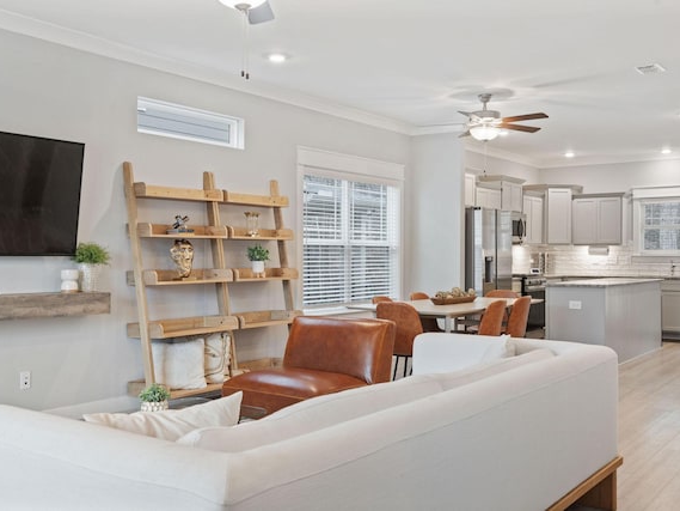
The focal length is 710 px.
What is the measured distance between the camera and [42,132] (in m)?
4.86

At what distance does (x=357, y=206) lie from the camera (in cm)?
786

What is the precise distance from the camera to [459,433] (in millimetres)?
2222

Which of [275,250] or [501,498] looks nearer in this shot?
[501,498]

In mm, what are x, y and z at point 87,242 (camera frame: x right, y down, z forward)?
(-1808, -94, 5120)

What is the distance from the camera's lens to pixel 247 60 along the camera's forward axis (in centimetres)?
568

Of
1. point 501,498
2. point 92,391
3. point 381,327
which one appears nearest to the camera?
point 501,498

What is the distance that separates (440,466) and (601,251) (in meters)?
10.1

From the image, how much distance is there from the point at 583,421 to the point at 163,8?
3458 mm

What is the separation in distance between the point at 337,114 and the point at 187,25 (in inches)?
107

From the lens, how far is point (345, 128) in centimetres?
755

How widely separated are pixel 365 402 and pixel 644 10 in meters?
3.57

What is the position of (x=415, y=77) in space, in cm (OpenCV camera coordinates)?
(65, -155, 621)

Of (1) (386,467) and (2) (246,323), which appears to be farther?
(2) (246,323)

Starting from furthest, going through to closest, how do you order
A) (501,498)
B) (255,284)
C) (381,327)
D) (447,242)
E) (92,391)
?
(447,242), (255,284), (92,391), (381,327), (501,498)

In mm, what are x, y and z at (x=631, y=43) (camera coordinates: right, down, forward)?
(2129, -1545, 5224)

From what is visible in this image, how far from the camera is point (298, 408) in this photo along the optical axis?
2015 millimetres

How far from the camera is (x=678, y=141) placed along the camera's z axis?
9629mm

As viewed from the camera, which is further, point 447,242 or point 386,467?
point 447,242

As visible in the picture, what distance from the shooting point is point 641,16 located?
15.2 feet

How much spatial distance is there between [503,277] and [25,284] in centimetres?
630

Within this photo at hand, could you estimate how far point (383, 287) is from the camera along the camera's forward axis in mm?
8337

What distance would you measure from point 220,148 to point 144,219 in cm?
103
